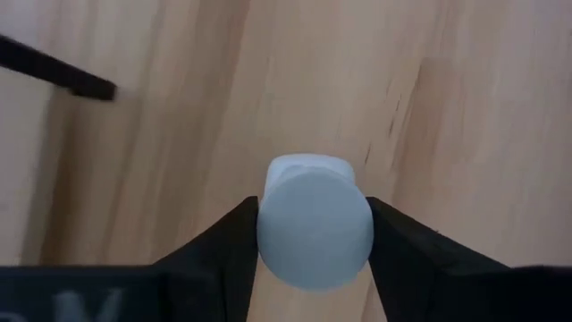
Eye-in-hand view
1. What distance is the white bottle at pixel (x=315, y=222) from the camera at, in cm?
9.3 cm
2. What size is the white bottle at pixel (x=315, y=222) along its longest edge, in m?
0.051 m
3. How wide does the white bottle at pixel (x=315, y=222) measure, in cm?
3.6 cm
